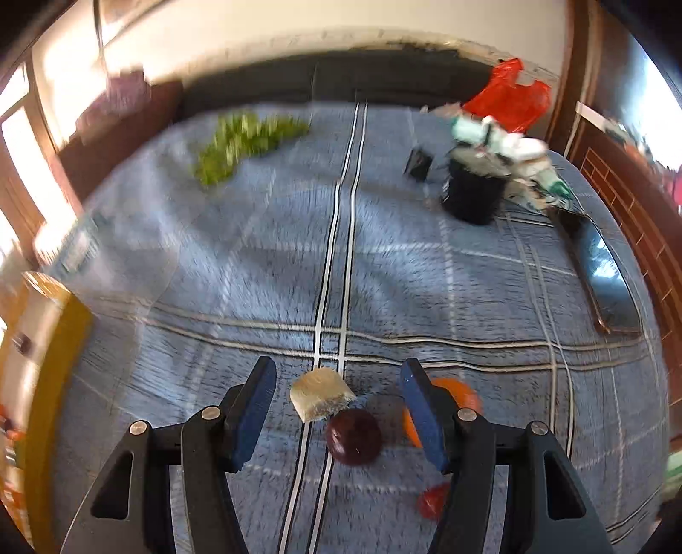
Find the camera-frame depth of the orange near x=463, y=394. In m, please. 0.11 meters.
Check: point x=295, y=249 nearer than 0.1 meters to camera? Nope.
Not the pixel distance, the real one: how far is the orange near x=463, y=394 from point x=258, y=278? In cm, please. 15 centimeters.
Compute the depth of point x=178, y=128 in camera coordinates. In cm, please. 39 centimeters.
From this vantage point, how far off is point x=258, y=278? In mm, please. 176 millimeters.
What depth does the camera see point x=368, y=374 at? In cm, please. 14 centimeters.
